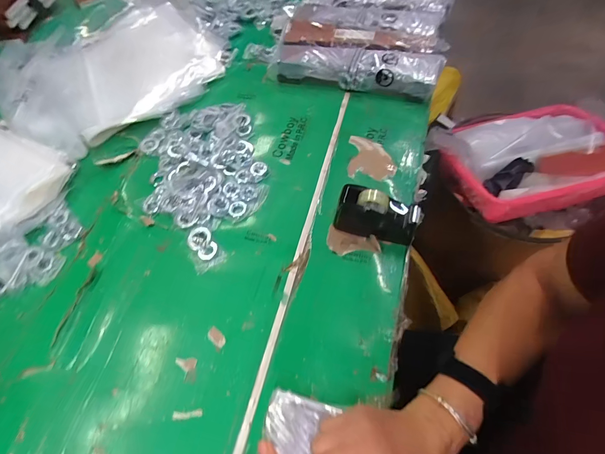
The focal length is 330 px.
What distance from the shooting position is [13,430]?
39.3 centimetres

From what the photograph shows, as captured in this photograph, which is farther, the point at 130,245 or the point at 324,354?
the point at 130,245

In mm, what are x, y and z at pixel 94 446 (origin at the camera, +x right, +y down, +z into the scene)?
(-236, 249, 379)

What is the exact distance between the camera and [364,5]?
694 mm

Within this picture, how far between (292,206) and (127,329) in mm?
291

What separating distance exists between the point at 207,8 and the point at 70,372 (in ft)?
2.449

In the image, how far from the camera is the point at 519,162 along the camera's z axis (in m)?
0.677

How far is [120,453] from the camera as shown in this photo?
1.238 ft

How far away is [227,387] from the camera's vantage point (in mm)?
409

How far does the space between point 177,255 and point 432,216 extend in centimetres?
63.5

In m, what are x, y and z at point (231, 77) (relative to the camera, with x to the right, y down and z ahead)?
(-0.144, -0.306, 0.682)

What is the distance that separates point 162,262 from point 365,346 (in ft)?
1.012

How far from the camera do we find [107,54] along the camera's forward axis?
0.653m

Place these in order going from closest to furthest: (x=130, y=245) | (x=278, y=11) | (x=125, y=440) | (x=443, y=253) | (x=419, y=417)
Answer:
(x=419, y=417) < (x=125, y=440) < (x=130, y=245) < (x=278, y=11) < (x=443, y=253)

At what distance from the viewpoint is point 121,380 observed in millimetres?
415

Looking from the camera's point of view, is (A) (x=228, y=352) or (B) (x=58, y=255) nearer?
(A) (x=228, y=352)

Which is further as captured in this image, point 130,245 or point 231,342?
point 130,245

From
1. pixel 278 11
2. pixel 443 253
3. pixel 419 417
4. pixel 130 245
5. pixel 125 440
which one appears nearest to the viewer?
pixel 419 417

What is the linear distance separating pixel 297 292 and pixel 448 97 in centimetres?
86.3

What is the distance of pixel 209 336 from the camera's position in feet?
1.436

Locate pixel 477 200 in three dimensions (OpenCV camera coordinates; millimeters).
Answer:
(358, -55, 684)

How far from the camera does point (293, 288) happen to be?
466 millimetres

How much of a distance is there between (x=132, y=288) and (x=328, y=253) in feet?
0.929
